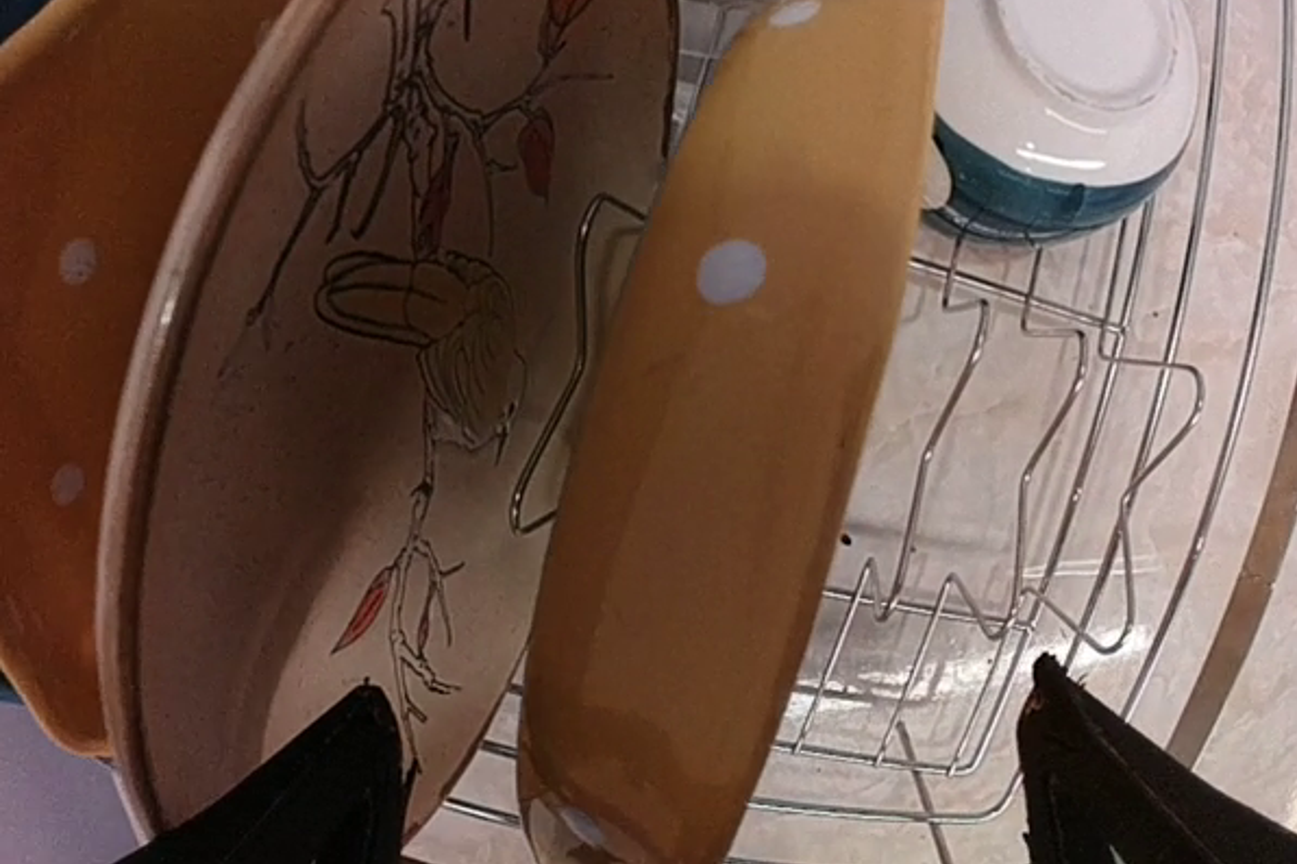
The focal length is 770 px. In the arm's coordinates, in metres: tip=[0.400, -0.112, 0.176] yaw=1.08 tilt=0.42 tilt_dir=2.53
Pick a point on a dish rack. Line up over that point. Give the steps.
Dish rack: at (941, 606)
Where the gripper would land: (707, 728)
Gap right in the picture ≈ 0.096 m
Gap up in the picture ≈ -0.053 m (measured parallel to the ground, though from here the point appears above the landing spot)
Picture right, in the arm's axes = (cos(yaw), sin(yaw)) = (cos(1.08), sin(1.08)) = (0.471, 0.882)
Picture up, in the arm's axes = (-sin(yaw), cos(yaw)) = (-0.882, 0.471)
Move = gap right × picture right + gap up × picture up = 0.096 × (0.471, 0.882) + (-0.053) × (-0.882, 0.471) = (0.092, 0.060) m
New position = tip + move = (0.400, -0.112) + (0.092, 0.060) = (0.492, -0.052) m
Length of the move = √(0.092² + 0.060²) = 0.110 m
Lined up to begin with (within 0.02 m)? 0.110 ≥ 0.02, so no
